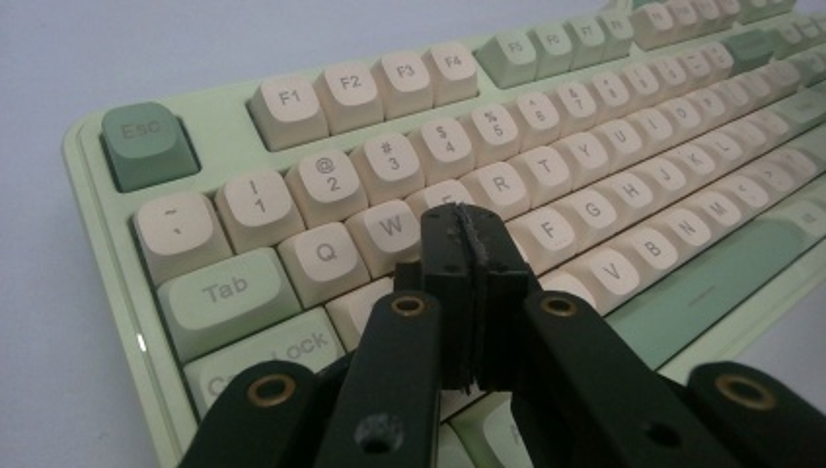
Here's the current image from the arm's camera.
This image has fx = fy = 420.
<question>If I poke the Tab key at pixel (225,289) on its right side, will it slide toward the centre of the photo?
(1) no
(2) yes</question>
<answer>(1) no</answer>
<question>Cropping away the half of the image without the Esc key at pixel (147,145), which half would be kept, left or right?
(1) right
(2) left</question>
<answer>(2) left</answer>
